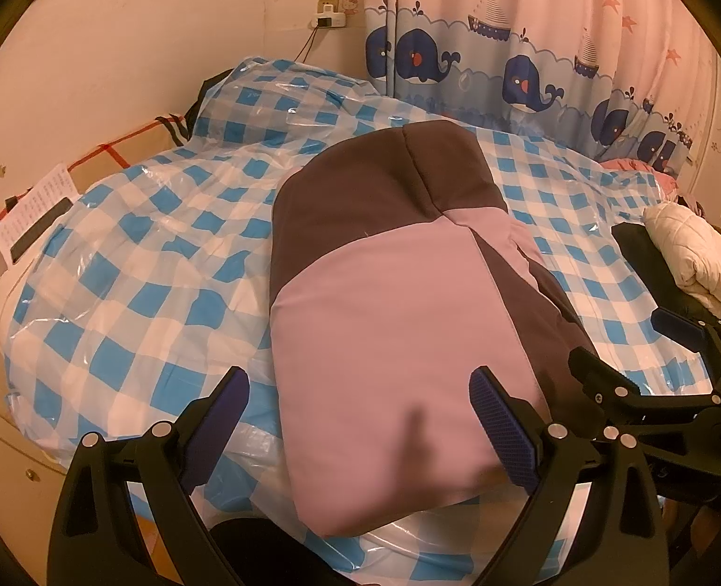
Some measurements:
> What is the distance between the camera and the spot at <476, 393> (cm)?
10.6 cm or so.
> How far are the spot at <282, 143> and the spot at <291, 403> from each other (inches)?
It's about 25.2 in.
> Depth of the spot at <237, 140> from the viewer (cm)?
I'd estimate 60.0 cm.
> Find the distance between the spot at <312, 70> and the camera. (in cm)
66.0 cm or so.
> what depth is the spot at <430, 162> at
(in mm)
Roughly 225 mm.
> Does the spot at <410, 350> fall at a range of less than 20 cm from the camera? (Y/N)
Y
